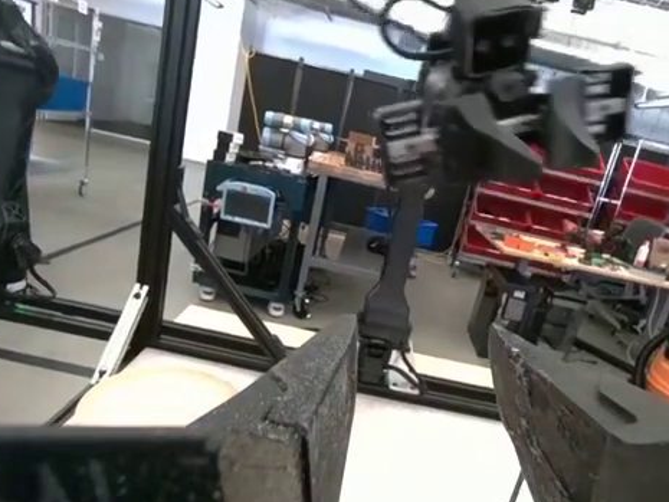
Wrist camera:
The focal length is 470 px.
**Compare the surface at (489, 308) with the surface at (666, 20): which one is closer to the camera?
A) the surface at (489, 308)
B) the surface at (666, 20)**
A

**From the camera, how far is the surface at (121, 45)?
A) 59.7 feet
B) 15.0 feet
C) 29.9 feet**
B

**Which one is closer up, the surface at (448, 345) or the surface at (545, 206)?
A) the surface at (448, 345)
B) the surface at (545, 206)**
A

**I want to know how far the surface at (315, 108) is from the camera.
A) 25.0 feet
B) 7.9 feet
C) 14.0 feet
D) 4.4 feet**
C

